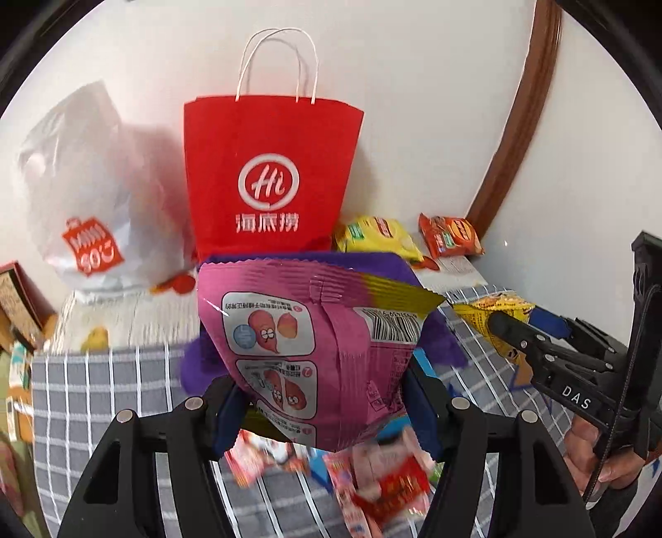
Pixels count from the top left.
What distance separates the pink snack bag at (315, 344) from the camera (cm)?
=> 7.9cm
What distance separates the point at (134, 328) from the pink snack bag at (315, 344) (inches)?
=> 13.5in
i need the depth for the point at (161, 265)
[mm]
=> 330mm
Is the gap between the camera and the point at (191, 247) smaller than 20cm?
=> no
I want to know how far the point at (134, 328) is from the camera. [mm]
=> 286mm
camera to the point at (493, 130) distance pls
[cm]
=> 44.0cm
